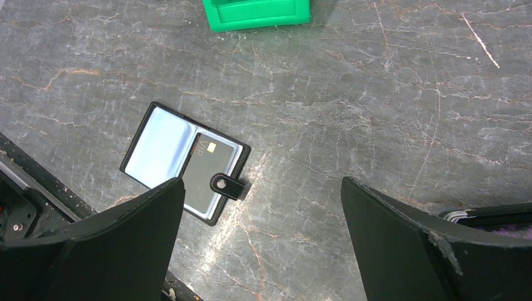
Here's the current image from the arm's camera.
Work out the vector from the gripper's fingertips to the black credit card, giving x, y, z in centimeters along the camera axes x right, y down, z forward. (-6.5, -1.1, 17.5)
